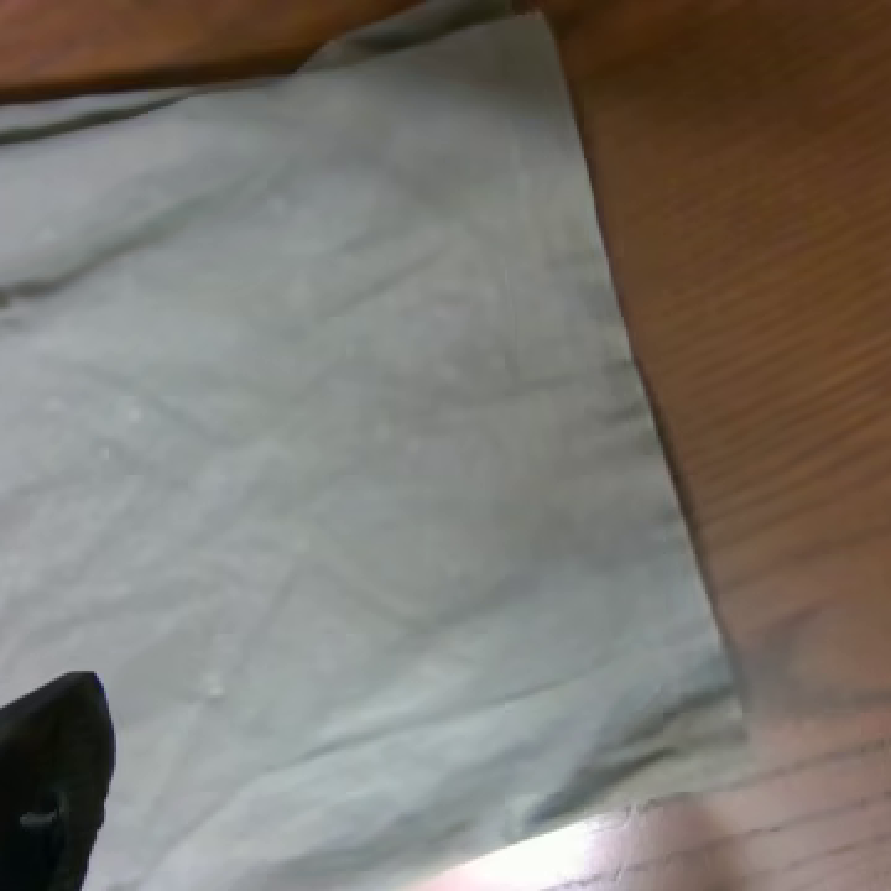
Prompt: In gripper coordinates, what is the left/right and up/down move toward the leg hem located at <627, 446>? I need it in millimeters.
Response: right 39 mm, down 34 mm

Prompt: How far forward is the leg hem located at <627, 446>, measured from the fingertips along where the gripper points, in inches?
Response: 6.1 in

